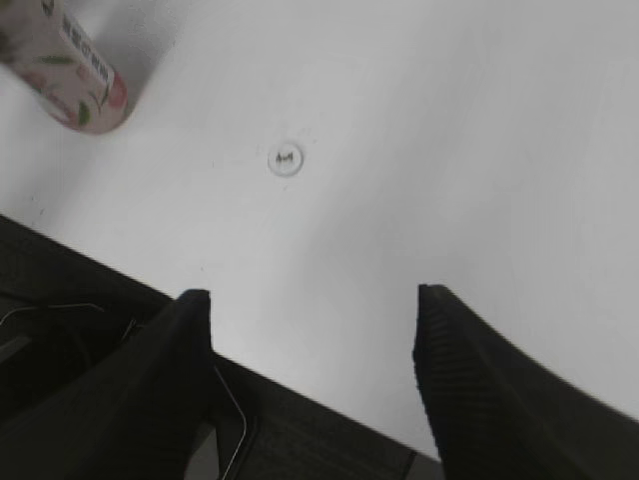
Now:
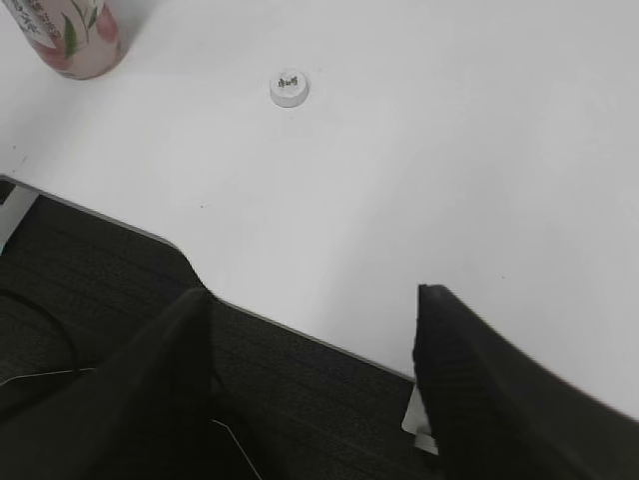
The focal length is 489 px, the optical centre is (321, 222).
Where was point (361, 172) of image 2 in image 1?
[343, 247]
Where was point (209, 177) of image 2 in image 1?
[209, 242]
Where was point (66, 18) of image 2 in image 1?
[80, 102]
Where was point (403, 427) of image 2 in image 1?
hidden
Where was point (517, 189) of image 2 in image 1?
[475, 274]
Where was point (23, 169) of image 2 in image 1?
[41, 221]
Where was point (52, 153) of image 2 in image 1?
[68, 208]
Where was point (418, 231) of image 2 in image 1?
[386, 306]
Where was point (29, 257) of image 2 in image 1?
hidden
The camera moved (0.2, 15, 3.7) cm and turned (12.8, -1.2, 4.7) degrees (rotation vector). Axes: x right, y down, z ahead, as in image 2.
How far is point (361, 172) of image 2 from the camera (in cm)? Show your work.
Match in image 1: (343, 247)
Lens distortion: small
With the camera's turn undone = (343, 247) rotated by (-12.8, 1.2, -4.7) degrees = (361, 357)
Disparity in y = 357 - 172 = 185 px
Pixels from centre = 357 - 222 = 135 px
Depth = (focal length * move down - pixels from centre * move ahead) / disparity = (489 * 15 - 135 * 3.7) / 185 = (7335 - 499.5) / 185 = 6835.5 / 185 = 36.9 cm
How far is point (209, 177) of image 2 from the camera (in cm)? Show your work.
Match in image 1: (209, 242)
Lens distortion: small
With the camera's turn undone = (209, 242) rotated by (-12.8, 1.2, -4.7) degrees = (222, 363)
Disparity in y = 363 - 177 = 186 px
Pixels from centre = 363 - 222 = 141 px
Depth = (focal length * move down - pixels from centre * move ahead) / disparity = (489 * 15 - 141 * 3.7) / 186 = (7335 - 521.7) / 186 = 6813.3 / 186 = 36.6 cm
